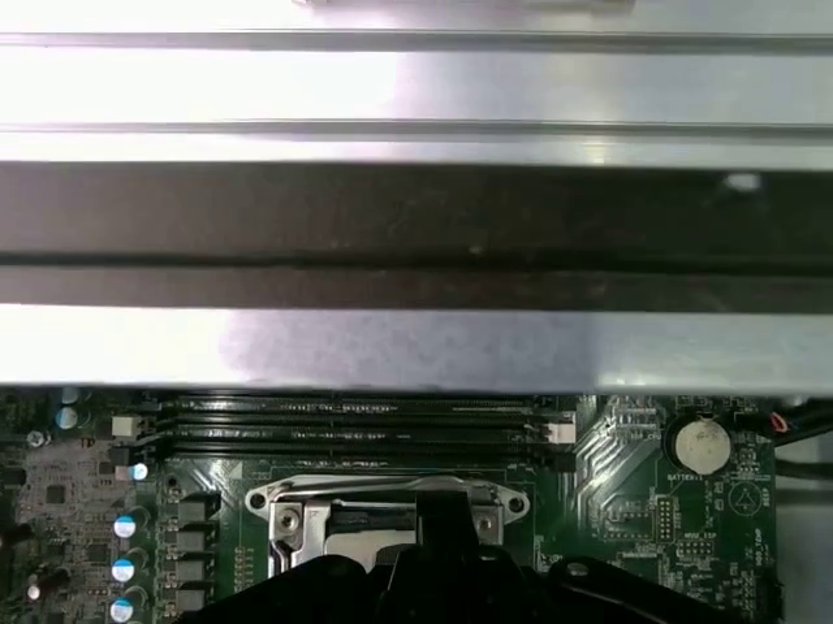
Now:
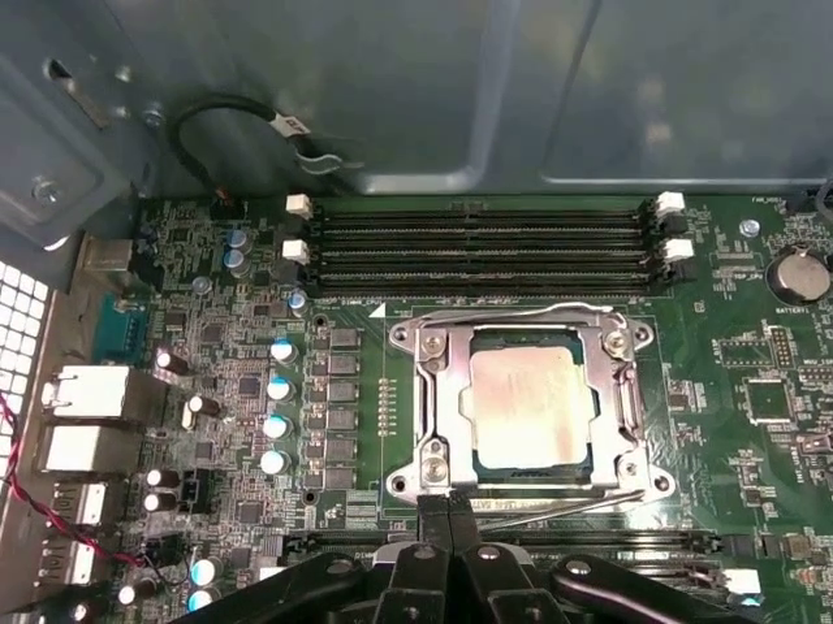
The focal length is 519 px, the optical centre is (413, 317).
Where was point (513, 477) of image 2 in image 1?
out of view
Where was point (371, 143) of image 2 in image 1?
hidden
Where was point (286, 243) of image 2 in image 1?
[116, 421]
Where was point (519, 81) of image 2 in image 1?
hidden
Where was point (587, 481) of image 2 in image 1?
out of view
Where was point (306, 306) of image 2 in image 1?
[154, 469]
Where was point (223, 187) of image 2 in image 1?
hidden
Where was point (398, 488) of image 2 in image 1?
out of view
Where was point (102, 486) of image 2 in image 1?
out of view
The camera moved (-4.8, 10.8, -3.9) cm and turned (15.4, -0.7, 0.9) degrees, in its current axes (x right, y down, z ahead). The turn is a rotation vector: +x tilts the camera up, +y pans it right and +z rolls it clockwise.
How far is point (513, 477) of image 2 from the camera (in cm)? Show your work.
In image 1: out of view, so can't triangulate
Depth by eye ≈ 18.3 cm
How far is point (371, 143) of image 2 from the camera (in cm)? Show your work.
In image 1: hidden, so can't triangulate
Depth by eye ≈ 19.7 cm
